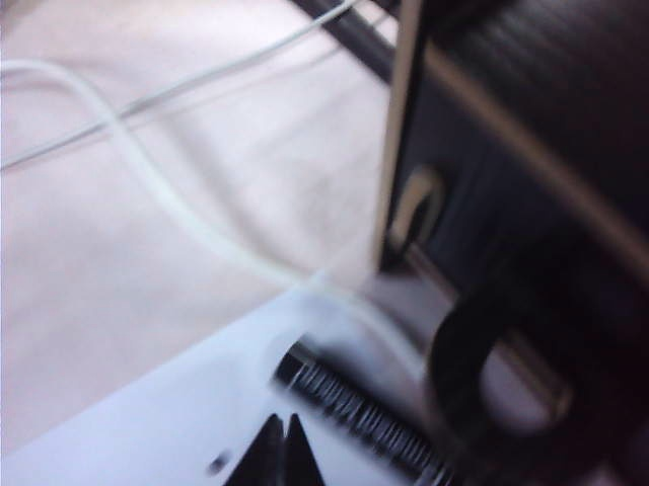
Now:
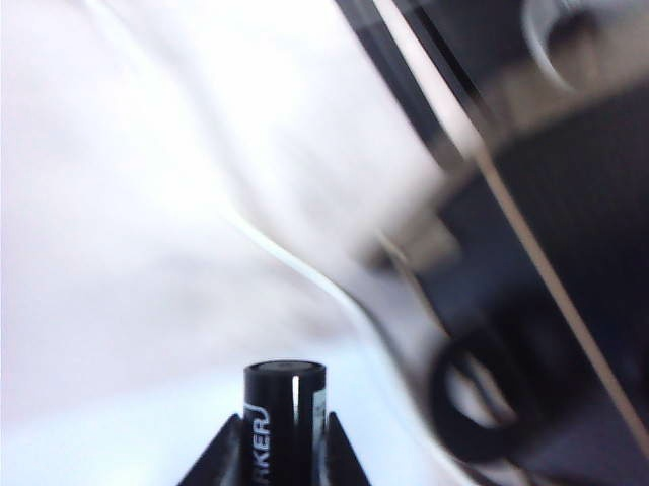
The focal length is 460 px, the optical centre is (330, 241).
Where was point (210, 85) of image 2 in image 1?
[190, 127]
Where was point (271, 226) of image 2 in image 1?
[275, 249]
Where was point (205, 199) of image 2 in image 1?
[202, 238]
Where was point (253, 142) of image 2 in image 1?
[241, 169]
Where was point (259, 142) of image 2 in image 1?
[248, 168]
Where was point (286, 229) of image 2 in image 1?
[292, 248]
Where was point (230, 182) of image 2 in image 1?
[225, 215]
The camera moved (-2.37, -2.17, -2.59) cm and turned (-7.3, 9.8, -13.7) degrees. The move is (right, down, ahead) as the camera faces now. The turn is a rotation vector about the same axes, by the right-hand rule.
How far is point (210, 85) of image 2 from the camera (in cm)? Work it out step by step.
In image 1: (190, 127)
Lens distortion: small
With the camera's turn undone = (190, 127) rotated by (7.3, -9.8, 13.7) degrees = (133, 9)
Shift in x = 133 − 210 = -77 px
Pixels from centre = 133 − 330 = -197 px
Depth = (focal length × move right − pixels from centre × move ahead) ÷ shift = (460 × (-2.37) − (-197) × (-2.59)) ÷ (-77) = (-1090.2 − 510.23) ÷ (-77) = -1600.43 ÷ (-77) = 20.8 cm
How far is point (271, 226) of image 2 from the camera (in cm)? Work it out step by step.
In image 1: (275, 249)
Lens distortion: small
With the camera's turn undone = (275, 249) rotated by (7.3, -9.8, 13.7) degrees = (199, 166)
Shift in x = 199 − 271 = -72 px
Pixels from centre = 199 − 330 = -131 px
Depth = (focal length × move right − pixels from centre × move ahead) ÷ shift = (460 × (-2.37) − (-131) × (-2.59)) ÷ (-72) = (-1090.2 − 339.29) ÷ (-72) = -1429.49 ÷ (-72) = 19.9 cm
